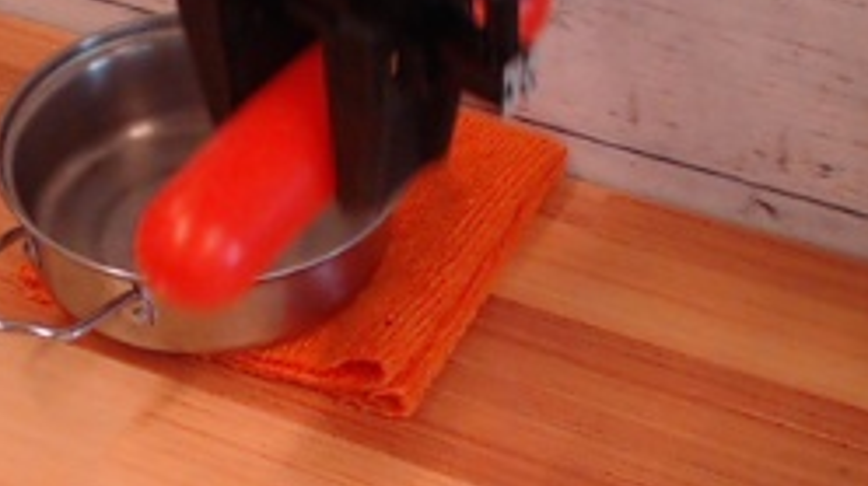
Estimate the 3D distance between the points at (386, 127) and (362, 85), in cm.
1.0
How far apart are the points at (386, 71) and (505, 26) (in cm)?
2.5
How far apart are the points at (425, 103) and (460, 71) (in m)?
0.032
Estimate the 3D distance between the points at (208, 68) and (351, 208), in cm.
4.2
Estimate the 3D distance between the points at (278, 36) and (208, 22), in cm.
2.0
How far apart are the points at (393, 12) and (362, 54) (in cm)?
1.0
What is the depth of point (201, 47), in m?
0.434
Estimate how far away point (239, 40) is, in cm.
43.2
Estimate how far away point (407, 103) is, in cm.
40.2
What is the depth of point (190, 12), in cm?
42.9
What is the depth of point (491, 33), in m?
0.381
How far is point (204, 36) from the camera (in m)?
0.430
